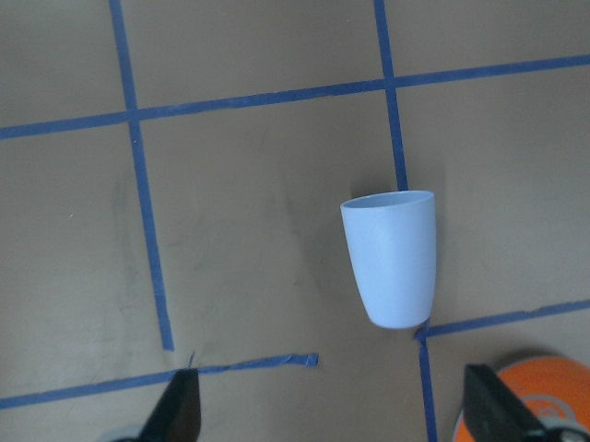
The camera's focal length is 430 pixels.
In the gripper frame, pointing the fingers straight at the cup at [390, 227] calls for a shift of 58 millimetres right and 36 millimetres up.
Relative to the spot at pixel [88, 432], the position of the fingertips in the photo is higher.
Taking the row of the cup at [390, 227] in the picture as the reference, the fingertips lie below it.
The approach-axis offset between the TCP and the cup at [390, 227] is 172 millimetres.
